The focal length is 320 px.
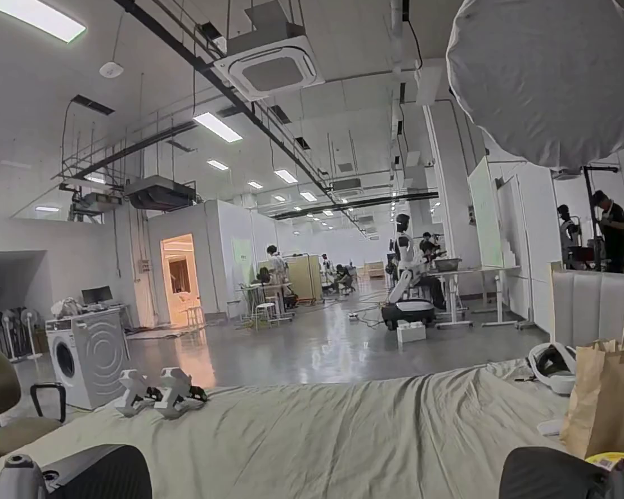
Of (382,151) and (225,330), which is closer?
(225,330)

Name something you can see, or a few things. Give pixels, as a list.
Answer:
- brown paper bag (619,395)

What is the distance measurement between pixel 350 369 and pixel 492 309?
9.278ft

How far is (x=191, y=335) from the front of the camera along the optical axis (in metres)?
5.990

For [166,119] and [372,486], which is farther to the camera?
[166,119]

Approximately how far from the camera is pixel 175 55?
191.00 inches

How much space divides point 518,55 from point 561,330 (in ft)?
3.406

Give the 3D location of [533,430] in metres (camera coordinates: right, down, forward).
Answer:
(0.552, 0.425, 0.574)

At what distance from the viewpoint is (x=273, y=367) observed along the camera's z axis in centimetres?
330.2

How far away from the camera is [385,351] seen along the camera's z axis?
3270 mm

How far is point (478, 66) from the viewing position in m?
1.001

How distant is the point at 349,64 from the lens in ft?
19.669

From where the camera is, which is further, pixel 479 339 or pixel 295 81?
pixel 295 81

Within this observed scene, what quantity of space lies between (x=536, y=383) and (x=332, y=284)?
6.484 meters

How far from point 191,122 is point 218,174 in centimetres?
309.1

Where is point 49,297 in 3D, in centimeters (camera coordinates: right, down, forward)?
(-568.4, 78.5, 539.0)

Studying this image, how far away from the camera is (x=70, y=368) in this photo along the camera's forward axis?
222.3 centimetres

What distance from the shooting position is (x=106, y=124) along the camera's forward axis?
6.198 metres
